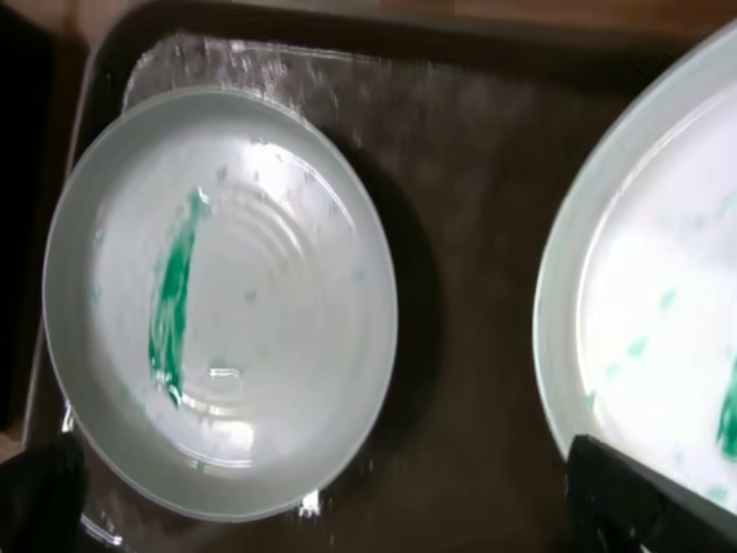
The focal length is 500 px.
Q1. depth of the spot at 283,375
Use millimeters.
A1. The spot at 283,375 sits about 217mm away.

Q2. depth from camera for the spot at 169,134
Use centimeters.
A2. The camera is 22.5cm from the spot at 169,134.

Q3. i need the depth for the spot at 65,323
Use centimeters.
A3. The depth is 24.6cm.

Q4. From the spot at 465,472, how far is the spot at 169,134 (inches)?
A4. About 7.7in, straight-line.

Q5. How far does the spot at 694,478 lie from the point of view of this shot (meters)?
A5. Around 0.166m.

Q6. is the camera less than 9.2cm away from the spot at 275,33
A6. no

